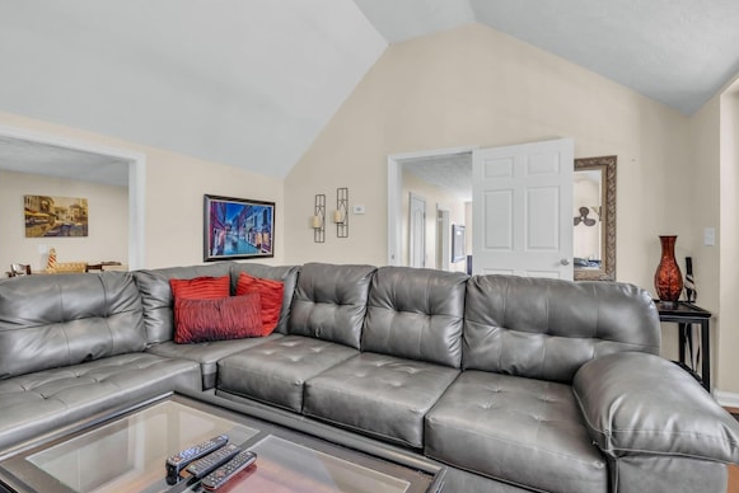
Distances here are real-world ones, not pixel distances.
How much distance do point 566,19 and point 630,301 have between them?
2.26 meters

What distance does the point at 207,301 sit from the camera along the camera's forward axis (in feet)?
8.02

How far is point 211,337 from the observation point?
7.84 feet

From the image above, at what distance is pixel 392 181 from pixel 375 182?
228 millimetres

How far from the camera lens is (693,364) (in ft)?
9.26

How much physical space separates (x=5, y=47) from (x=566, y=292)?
3.70 metres

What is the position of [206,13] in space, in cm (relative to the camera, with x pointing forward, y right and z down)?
(294, -125, -179)

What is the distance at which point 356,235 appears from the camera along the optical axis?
4.54 m

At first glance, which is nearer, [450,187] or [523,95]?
[523,95]

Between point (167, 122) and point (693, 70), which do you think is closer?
point (693, 70)

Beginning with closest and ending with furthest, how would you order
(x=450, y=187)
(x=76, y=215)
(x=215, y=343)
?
(x=215, y=343) < (x=76, y=215) < (x=450, y=187)

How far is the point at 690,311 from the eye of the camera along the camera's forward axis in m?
2.52

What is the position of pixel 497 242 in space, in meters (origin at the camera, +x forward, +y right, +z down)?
(3.58, 1.23, -0.04)

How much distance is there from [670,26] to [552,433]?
251 centimetres

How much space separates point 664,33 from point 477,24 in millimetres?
1854

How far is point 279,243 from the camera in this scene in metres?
5.05

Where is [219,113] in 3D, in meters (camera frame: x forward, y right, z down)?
(3.80, -1.50, -1.33)

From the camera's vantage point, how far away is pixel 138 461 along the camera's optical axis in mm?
1225

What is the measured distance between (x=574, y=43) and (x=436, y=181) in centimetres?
370

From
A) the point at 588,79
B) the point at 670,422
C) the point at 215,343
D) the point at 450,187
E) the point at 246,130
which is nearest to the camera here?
the point at 670,422

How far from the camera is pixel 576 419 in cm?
137

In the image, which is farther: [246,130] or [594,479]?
[246,130]

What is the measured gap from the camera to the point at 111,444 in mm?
1310
